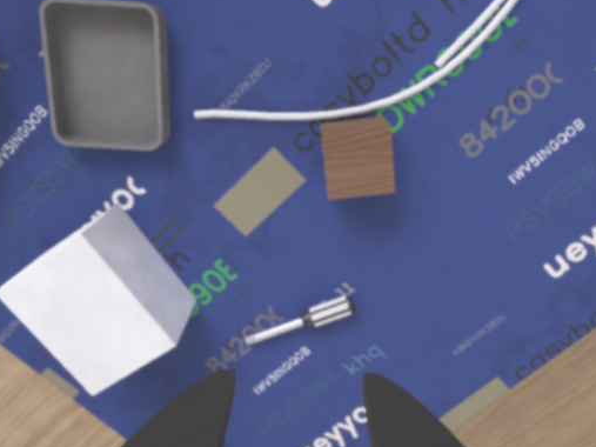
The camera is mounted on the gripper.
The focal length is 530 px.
Depth estimate for the screwdriver at (310, 318), please.
45.6 cm

Depth to the tray at (106, 72), please.
40.8 cm

In this picture, how far from the camera is the block at (357, 158)?
37.9 cm

How far is the surface at (113, 435) from me, looking through this camera?
142.2 cm

Is the box at (101, 301) nearer the camera than the surface at (401, 324), or is it the reverse?
The box at (101, 301)

How far away does the surface at (519, 332) sit from the point where this was shot?
47.4 cm

Of the surface at (215, 105) and the surface at (155, 372), which has the smaller depth?
The surface at (215, 105)

How far does the surface at (335, 217) lie from the point of view of this shot?
44.3 cm

